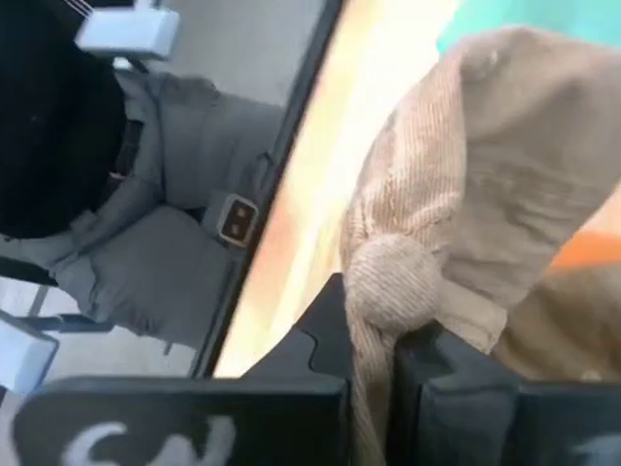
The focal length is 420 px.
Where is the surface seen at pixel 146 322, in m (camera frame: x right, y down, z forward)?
(-0.296, 0.163, 0.758)

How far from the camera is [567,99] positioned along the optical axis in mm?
124

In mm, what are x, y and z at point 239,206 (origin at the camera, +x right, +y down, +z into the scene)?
(-71, -27, 422)

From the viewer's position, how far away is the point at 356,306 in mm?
74

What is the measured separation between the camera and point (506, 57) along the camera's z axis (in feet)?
0.387

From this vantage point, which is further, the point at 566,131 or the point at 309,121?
the point at 309,121

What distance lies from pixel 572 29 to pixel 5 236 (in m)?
0.833

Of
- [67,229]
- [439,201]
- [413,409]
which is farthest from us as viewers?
[67,229]

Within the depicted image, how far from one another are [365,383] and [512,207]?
96 mm

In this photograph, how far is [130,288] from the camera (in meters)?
0.746

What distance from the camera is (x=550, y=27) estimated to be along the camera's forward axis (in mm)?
364

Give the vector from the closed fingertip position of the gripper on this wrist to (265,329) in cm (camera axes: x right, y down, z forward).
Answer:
(-5.6, 7.8, 31.1)

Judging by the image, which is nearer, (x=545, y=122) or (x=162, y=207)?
(x=545, y=122)

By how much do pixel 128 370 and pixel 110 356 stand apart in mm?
120

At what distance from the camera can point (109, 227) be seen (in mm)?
742

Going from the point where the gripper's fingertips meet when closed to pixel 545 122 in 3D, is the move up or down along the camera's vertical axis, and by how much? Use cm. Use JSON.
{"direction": "up", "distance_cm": 5.2}

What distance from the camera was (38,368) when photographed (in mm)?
628

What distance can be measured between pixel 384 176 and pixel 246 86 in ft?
5.822

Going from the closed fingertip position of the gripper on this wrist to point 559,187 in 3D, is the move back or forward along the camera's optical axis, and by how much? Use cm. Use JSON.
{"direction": "forward", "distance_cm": 2.9}

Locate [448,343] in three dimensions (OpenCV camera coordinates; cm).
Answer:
(2.3, 1.8, 6.9)

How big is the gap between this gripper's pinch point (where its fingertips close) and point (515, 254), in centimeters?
7.0

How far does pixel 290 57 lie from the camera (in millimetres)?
1657

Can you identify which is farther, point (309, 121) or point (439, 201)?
point (309, 121)

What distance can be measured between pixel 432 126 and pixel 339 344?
51mm

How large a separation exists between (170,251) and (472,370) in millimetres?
762

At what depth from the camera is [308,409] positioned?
3.5 centimetres

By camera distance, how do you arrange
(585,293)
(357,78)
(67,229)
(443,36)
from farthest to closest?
(67,229) > (357,78) > (443,36) > (585,293)
